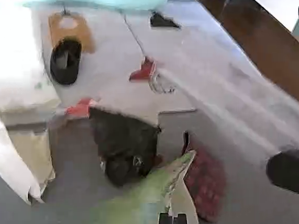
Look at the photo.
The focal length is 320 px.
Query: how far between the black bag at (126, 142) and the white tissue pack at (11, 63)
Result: 183 millimetres
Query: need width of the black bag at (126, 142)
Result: 50 millimetres
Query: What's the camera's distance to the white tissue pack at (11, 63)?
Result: 324 millimetres
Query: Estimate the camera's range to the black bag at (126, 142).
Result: 257 millimetres
